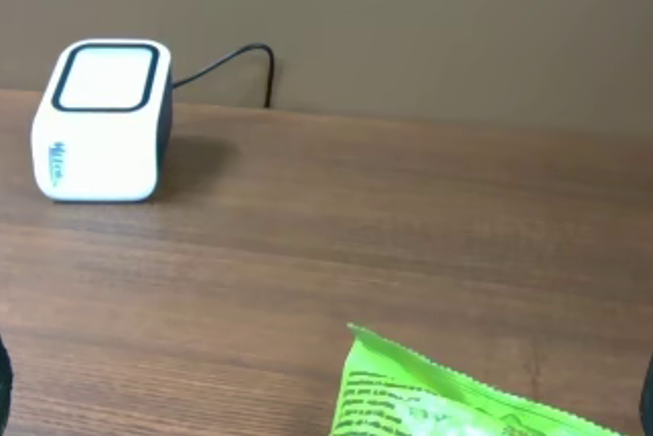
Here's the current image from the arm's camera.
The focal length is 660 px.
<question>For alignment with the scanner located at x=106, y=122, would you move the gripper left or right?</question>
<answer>Looks like left.</answer>
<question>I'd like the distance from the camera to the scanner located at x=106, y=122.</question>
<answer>It's about 46.7 centimetres away.</answer>
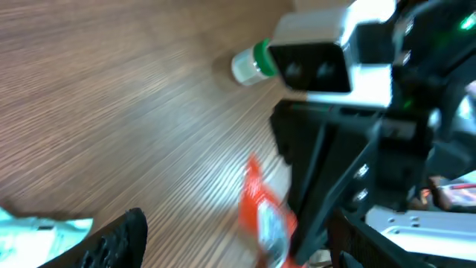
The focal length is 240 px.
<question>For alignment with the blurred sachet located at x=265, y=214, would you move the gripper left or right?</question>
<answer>Looks like right.</answer>
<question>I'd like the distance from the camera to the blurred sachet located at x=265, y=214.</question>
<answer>It's about 10.1 centimetres away.</answer>
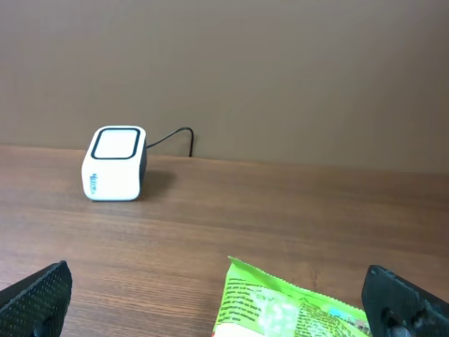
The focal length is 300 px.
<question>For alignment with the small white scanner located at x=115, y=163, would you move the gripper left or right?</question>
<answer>Looks like left.</answer>
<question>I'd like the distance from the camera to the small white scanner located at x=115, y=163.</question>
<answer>It's about 47.0 centimetres away.</answer>
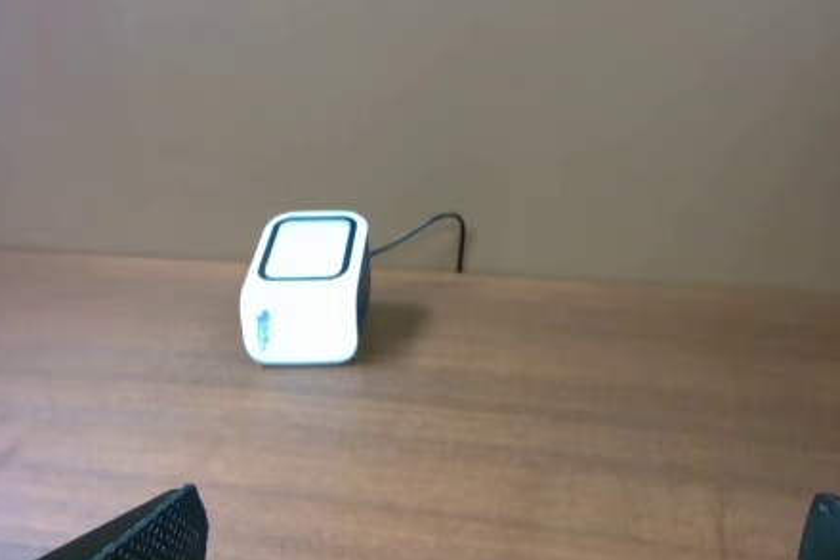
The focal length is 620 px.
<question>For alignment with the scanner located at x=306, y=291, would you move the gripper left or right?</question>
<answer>Looks like left.</answer>
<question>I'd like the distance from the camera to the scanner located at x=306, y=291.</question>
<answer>It's about 46.9 centimetres away.</answer>
